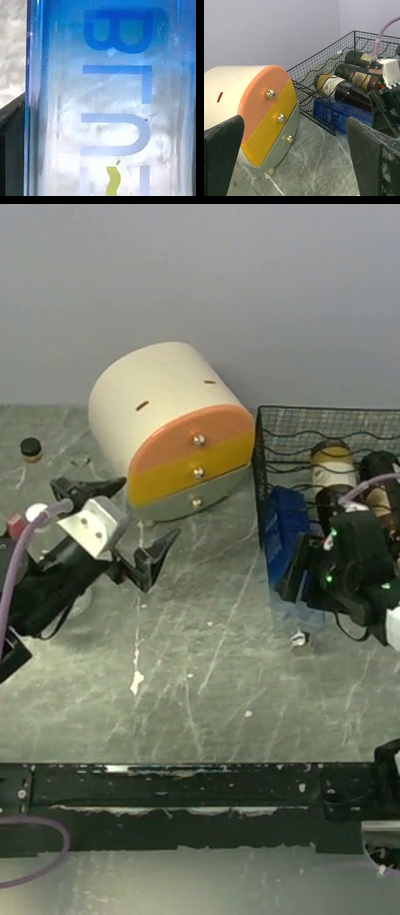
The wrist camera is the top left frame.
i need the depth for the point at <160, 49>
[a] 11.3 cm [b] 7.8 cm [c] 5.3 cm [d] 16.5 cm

[a] 11.3 cm

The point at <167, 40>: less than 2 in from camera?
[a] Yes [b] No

[b] No

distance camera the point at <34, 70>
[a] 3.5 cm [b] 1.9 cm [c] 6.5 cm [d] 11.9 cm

[d] 11.9 cm

